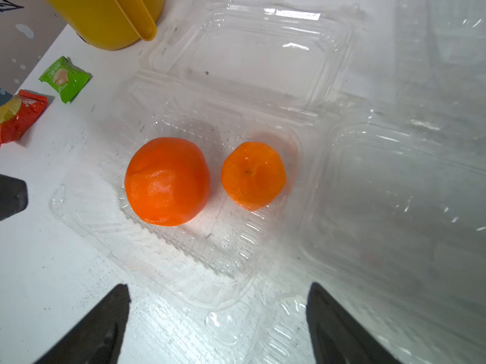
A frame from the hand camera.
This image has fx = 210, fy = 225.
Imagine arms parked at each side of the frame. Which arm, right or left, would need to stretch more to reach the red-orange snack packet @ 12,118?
Right.

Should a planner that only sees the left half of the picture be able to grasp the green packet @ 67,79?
Yes.

